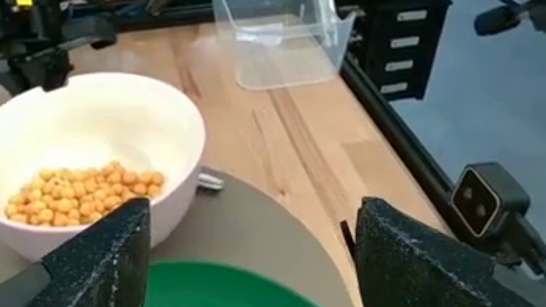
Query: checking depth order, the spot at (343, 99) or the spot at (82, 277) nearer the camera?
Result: The spot at (82, 277)
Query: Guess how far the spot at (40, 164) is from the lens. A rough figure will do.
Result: ~420 millimeters
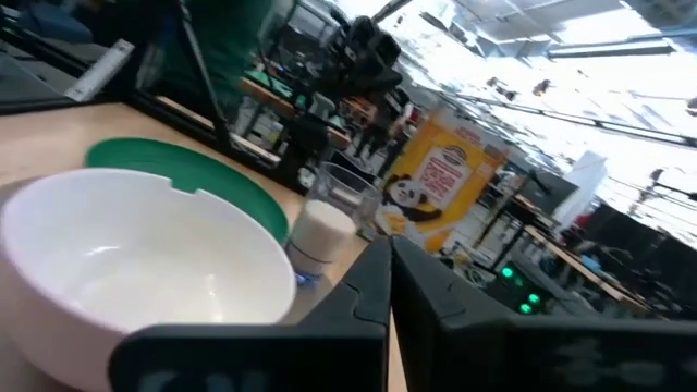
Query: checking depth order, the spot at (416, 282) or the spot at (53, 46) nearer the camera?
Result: The spot at (416, 282)
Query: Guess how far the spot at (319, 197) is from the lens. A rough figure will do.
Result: ~426 millimeters
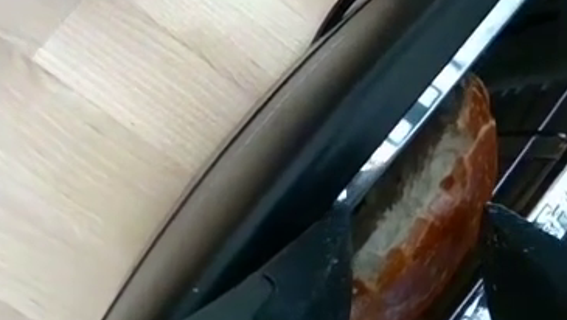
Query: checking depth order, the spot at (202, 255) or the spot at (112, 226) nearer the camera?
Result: The spot at (202, 255)
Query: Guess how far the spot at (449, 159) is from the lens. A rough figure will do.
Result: ~106 millimeters
